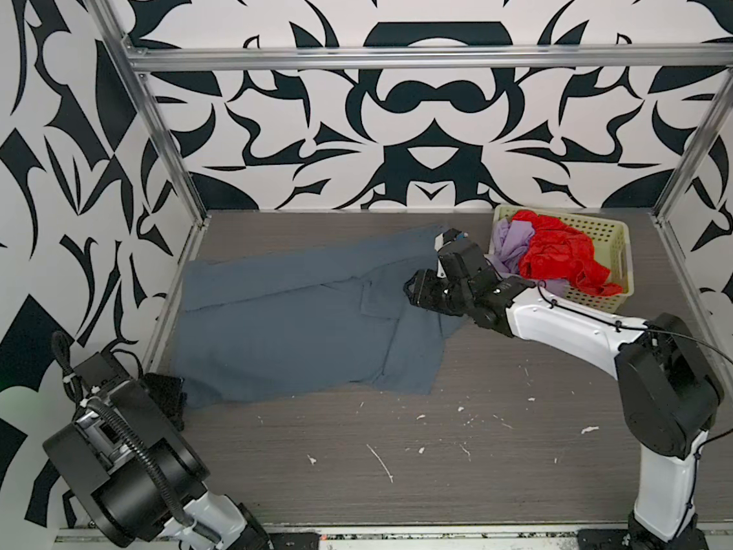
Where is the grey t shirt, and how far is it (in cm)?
(339, 309), 105.1 cm
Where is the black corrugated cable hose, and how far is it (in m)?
(184, 516), 0.508 m
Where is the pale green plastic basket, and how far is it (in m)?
(611, 240), 1.140 m
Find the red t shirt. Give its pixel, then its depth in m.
(556, 251), 1.003 m
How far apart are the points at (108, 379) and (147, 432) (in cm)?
31.4
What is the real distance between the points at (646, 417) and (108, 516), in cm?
52.8
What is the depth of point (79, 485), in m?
0.44
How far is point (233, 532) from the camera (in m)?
0.63
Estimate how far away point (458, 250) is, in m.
0.71
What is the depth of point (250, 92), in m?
1.03
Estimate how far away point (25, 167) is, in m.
0.73
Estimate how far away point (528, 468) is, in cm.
84.5
